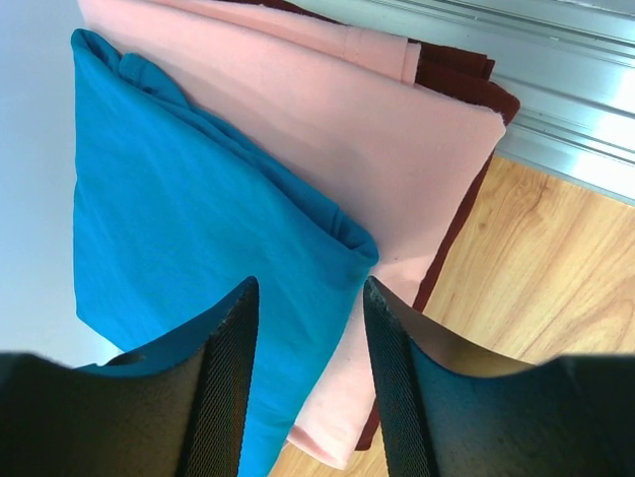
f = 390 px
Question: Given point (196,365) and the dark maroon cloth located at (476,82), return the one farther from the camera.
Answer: dark maroon cloth located at (476,82)

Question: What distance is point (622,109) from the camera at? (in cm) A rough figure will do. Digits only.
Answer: 16

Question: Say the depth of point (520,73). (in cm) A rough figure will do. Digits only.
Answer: 18

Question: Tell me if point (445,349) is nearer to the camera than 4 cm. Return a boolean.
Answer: False

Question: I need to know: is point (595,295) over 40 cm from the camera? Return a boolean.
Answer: False

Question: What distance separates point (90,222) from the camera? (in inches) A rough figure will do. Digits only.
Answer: 10

